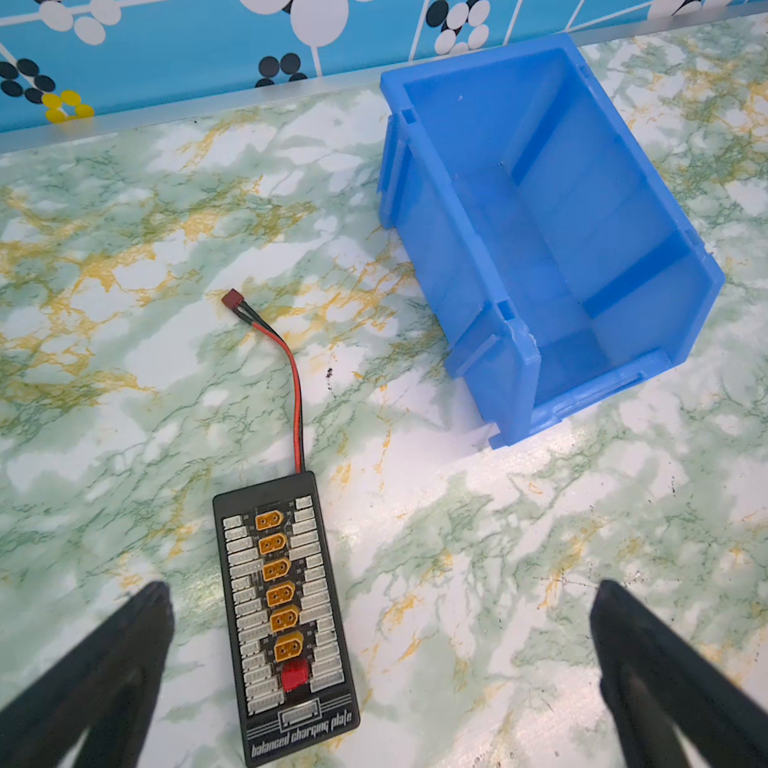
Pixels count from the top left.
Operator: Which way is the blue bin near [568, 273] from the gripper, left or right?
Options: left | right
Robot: right
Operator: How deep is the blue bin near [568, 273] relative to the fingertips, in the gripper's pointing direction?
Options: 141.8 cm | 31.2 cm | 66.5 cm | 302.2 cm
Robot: 31.2 cm
